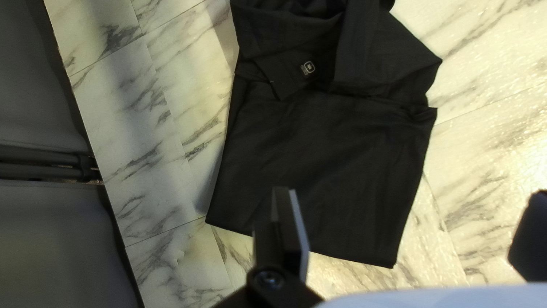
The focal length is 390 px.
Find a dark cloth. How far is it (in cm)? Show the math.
Position in the image: (331, 115)
Endpoints: (229, 116), (428, 138)
Size in the image = sqrt((428 - 229)^2 + (138 - 116)^2) = 200 px
True size ≈ 27.1 cm
Depth = focal length * true size / size in the image = 390 * 27.1 / 200 = 52.8 cm
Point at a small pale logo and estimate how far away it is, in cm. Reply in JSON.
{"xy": [307, 67], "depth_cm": 53.5}
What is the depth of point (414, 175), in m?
0.513
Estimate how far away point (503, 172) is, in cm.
48.9
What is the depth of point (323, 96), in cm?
53.7
